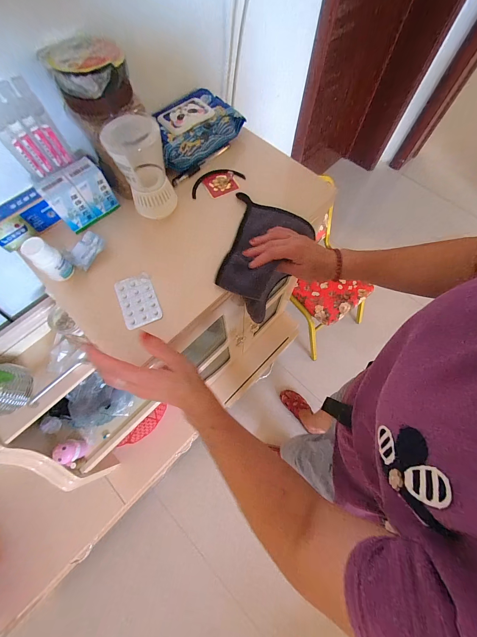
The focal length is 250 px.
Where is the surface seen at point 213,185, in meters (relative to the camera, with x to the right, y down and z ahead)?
(-0.046, -0.248, 0.473)

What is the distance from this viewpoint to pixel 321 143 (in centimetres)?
140.2

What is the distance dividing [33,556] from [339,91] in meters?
1.96

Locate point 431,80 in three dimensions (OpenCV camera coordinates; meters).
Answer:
(0.875, -1.079, 1.146)

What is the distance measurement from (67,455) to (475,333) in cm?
75.9

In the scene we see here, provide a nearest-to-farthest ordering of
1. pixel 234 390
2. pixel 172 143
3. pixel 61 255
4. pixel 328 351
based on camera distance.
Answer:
1. pixel 61 255
2. pixel 172 143
3. pixel 234 390
4. pixel 328 351

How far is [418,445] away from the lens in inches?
7.27

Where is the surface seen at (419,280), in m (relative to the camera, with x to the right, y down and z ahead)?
(0.258, -0.055, 0.361)

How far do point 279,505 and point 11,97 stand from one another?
0.58 metres

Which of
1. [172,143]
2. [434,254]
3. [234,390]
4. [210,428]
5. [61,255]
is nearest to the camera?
[210,428]

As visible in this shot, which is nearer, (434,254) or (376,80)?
(434,254)

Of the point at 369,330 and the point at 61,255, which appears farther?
the point at 369,330

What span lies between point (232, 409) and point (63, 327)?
2.794 feet

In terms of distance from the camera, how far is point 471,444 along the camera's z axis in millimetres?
154

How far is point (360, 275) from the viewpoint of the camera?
383 mm

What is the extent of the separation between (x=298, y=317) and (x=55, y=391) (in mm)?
962

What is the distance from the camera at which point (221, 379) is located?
97.1 centimetres

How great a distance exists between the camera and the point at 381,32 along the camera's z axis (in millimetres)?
796

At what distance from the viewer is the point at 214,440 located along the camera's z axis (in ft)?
0.98

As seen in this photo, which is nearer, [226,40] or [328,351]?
[226,40]

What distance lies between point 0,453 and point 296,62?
3.670ft

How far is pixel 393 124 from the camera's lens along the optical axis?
135.2cm

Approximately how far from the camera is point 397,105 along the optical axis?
1.26m
